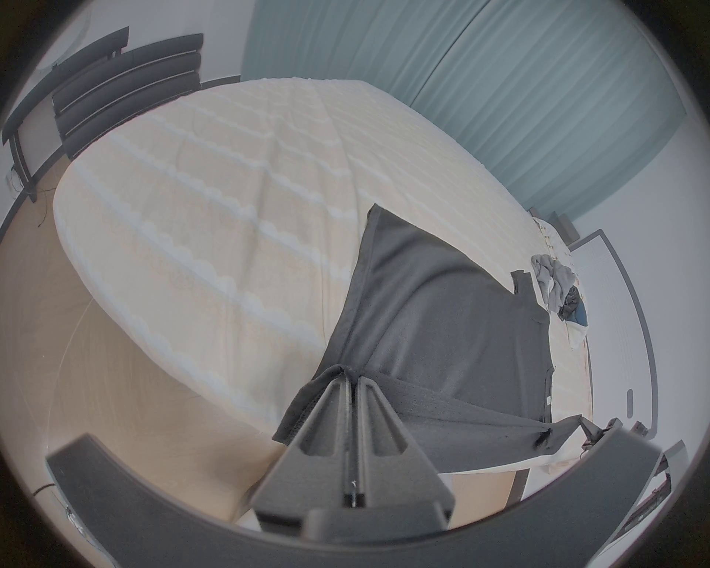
Check whether the spot at column 449, row 181 lies at a greater depth than the spot at column 323, row 171.
Answer: yes
What distance separates the spot at column 190, row 311 from the camera?
Answer: ~0.131 meters
What is the depth value of the spot at column 248, row 416?
Answer: ~0.130 meters
